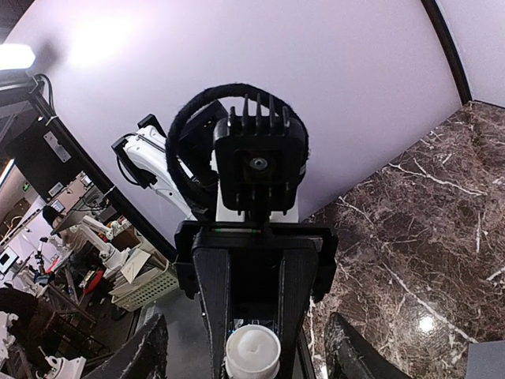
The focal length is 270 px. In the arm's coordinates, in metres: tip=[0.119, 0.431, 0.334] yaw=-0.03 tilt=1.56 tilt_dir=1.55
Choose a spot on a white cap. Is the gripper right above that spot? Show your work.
White cap: at (253, 347)
Spot straight below the gripper: (256, 336)
Offset right in the image ≈ -0.002 m
Offset up in the image ≈ -0.005 m
Image right, in the arm's axes = (cos(yaw), sin(yaw)) = (cos(-0.03), sin(-0.03)) = (1.000, -0.030)
Image up, in the arm's axes = (-sin(yaw), cos(yaw)) = (0.030, 1.000)
Move = offset right * image right + offset up * image up = -0.002 * (1.000, -0.030) + (-0.005) * (0.030, 1.000) = (-0.002, -0.005) m
New position = tip + move = (0.119, 0.431) + (-0.002, -0.005) = (0.117, 0.426) m
Distance to move = sqrt((-0.002)^2 + (-0.005)^2) = 0.005 m
Lined up (within 0.02 m)? 0.005 < 0.02, so yes
